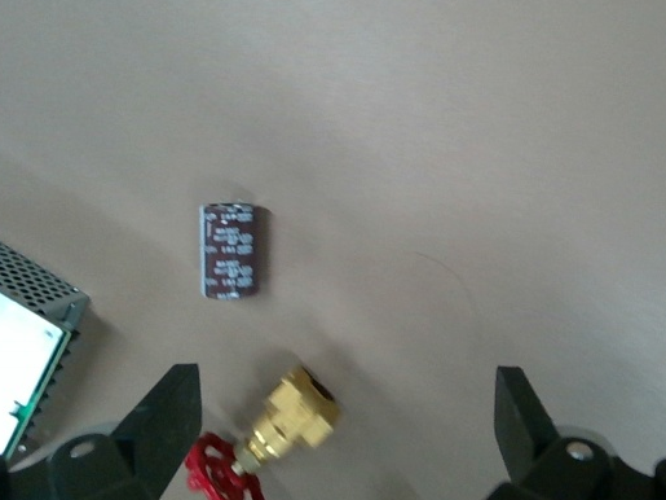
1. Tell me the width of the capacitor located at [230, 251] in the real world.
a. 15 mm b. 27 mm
b. 27 mm
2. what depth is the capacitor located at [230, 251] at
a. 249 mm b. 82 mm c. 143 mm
a. 249 mm
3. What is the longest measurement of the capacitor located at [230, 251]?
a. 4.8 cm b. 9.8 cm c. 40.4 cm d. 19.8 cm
a. 4.8 cm
